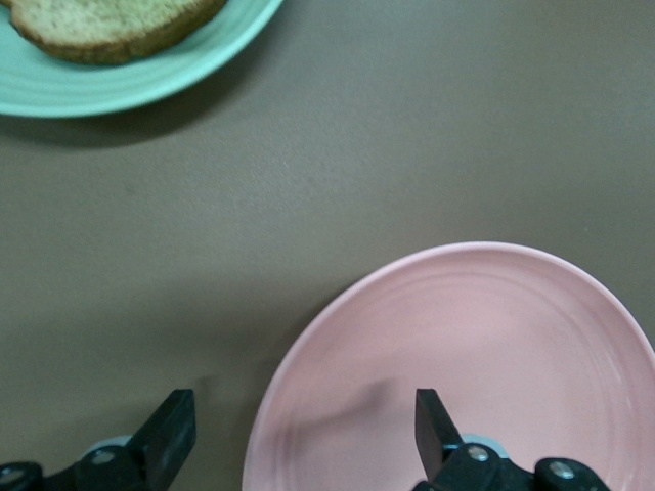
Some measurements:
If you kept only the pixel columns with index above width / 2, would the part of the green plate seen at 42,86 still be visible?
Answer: no
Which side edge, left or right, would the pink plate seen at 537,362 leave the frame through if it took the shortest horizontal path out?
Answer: right
